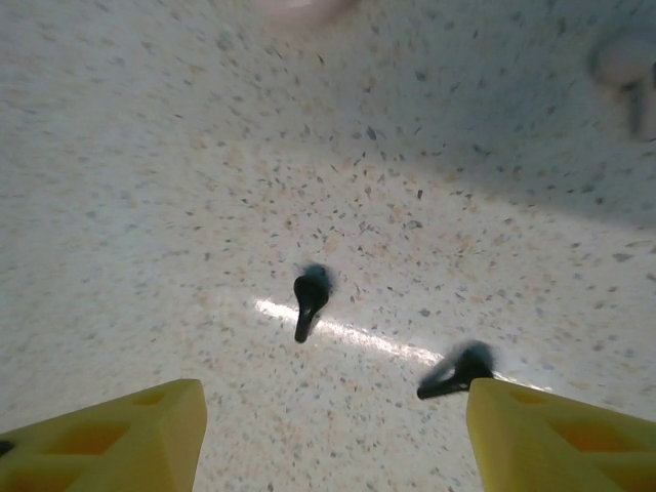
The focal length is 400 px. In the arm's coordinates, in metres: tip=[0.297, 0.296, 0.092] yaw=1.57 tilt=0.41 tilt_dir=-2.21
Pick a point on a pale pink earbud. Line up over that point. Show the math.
Pale pink earbud: pixel (628, 64)
Going straight down, the gripper lands at: (396, 294)
Gap right in the image ≈ 0.070 m
Gap up in the image ≈ 0.083 m
Image right, in the arm's axes = (cos(yaw), sin(yaw)) = (cos(1.57), sin(1.57)) = (0.001, 1.000)
Image up, in the arm's axes = (-sin(yaw), cos(yaw)) = (-1.000, 0.001)
Move = gap right · image right + gap up · image up = 0.070 · (0.001, 1.000) + 0.083 · (-1.000, 0.001) = (-0.083, 0.070) m
Target = tip + move = (0.297, 0.296) + (-0.083, 0.070) = (0.214, 0.366) m
Length of the move = √((-0.083)² + 0.070²) = 0.109 m
Lined up to begin with (within 0.02 m)? 0.109 ≥ 0.02, so no
